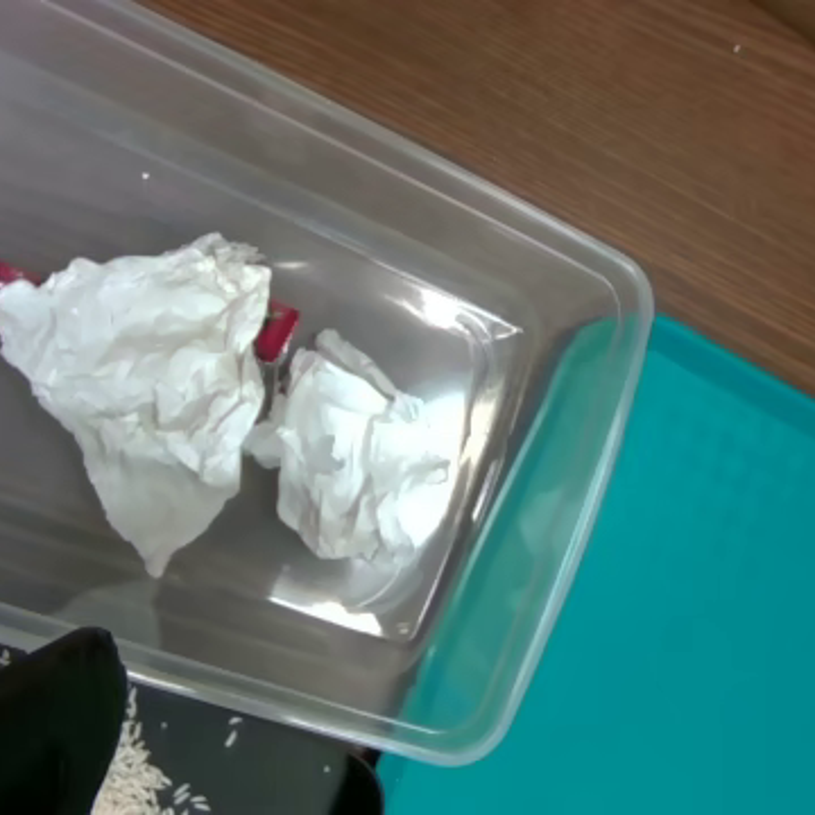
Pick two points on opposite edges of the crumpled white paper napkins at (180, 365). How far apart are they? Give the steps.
Physical size ≈ 8.7 cm
Endpoints: (70, 436), (266, 310)
Apparent size = √((266 − 70)² + (436 − 310)²) = 233 px
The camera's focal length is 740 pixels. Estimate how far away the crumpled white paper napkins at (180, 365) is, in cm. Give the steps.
Distance = focal length × physical size / apparent size = 740 × 8.7 / 233 = 27.6 cm
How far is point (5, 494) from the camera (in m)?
0.297
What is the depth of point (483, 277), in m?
0.346
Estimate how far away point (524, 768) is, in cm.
35.2
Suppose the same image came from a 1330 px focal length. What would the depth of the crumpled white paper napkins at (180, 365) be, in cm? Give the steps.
Distance = focal length × physical size / apparent size = 1330 × 8.7 / 233 = 49.7 cm
